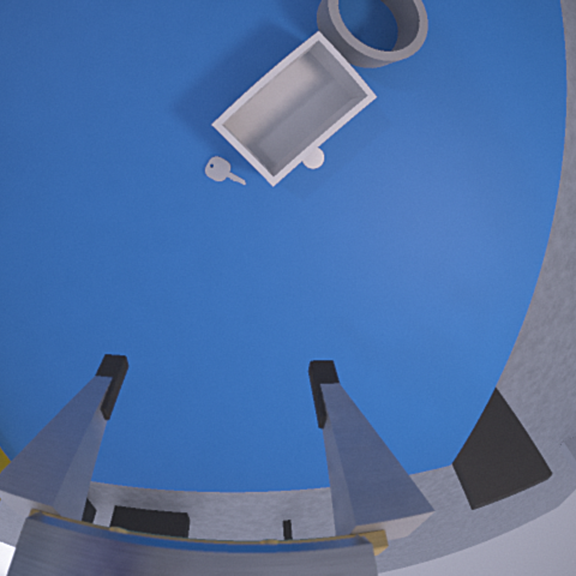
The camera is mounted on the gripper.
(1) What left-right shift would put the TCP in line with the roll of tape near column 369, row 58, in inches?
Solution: Right 4.6 inches.
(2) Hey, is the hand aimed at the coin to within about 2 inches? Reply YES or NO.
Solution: NO.
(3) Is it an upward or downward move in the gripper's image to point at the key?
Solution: Up.
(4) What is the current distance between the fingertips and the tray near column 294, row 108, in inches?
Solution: 10.1 inches.
